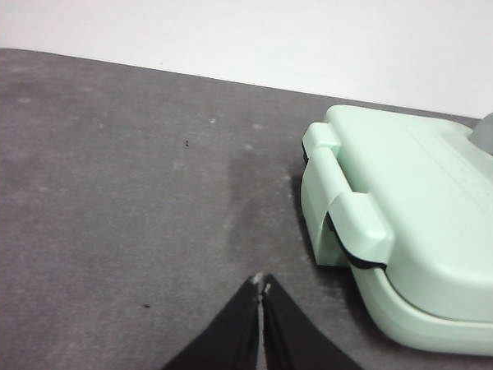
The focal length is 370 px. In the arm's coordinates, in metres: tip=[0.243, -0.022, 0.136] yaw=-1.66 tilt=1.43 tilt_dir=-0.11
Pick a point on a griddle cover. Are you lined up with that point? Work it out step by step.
Griddle cover: at (419, 223)
Spot straight below the gripper: below the picture
Gap right in the picture ≈ 0.100 m
Gap up in the picture ≈ 0.098 m
Picture right, in the arm's axes = (cos(yaw), sin(yaw)) = (cos(-1.66), sin(-1.66)) = (-0.089, -0.996)
Picture up, in the arm's axes = (-sin(yaw), cos(yaw)) = (0.996, -0.089)
Move = gap right × picture right + gap up × picture up = 0.100 × (-0.089, -0.996) + 0.098 × (0.996, -0.089) = (0.089, -0.108) m
Goal = tip + move = (0.243, -0.022) + (0.089, -0.108) = (0.332, -0.130) m
Length of the move = √(0.089² + (-0.108)²) = 0.140 m
Lined up (within 0.02 m)? 0.140 ≥ 0.02, so no
